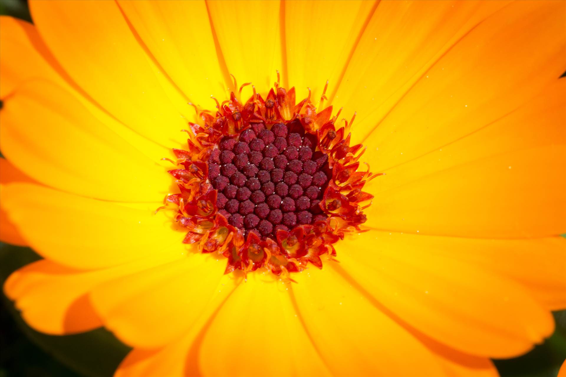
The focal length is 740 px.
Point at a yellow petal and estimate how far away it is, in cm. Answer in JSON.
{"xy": [445, 294], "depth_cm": 5.9}
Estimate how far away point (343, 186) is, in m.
0.07
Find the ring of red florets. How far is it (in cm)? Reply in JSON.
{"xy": [268, 237], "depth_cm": 6.6}
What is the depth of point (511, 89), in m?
0.06
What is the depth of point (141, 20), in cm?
6.2
